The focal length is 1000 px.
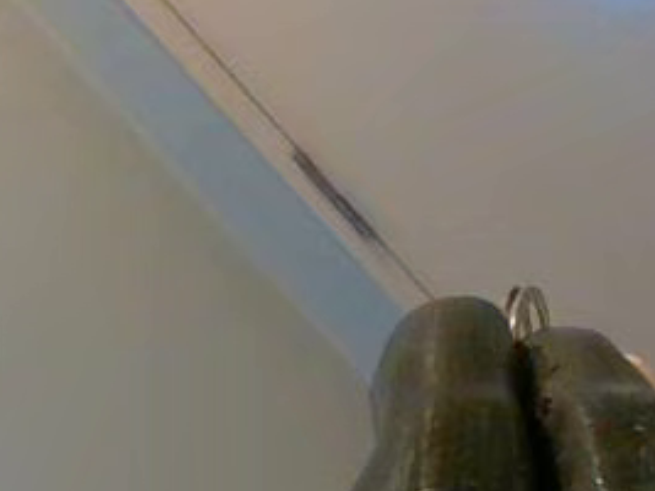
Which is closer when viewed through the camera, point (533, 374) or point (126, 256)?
point (533, 374)

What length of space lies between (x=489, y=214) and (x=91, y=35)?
41.1 centimetres

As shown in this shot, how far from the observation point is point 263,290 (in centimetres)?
98.2

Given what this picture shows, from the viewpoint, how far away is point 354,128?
1.001 m

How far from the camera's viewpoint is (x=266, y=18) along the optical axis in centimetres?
101.2

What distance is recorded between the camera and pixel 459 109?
3.077ft

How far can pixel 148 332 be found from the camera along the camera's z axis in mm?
887

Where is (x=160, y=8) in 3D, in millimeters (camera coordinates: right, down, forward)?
(-160, -229, 1014)

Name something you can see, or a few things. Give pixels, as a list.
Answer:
- thin metal ring [526, 308]

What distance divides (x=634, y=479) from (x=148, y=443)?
798 mm

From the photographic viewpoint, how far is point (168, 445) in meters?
0.835

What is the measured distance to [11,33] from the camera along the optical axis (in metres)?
0.975

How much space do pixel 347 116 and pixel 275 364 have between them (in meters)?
0.256

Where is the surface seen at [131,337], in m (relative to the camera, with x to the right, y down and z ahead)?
(-0.167, 0.081, 0.876)

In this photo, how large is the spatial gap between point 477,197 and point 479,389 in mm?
893

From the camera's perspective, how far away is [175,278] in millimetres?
933
